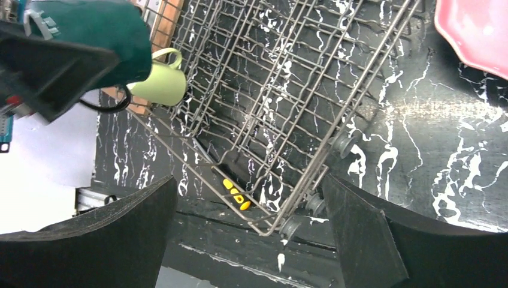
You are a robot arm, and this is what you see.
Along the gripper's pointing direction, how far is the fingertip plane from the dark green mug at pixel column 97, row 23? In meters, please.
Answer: 0.160 meters
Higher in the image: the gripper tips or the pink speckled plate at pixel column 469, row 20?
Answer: The pink speckled plate at pixel column 469, row 20
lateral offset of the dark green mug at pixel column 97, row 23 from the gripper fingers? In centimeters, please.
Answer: Left 13.5 centimeters
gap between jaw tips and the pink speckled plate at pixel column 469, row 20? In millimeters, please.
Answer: 295 millimeters
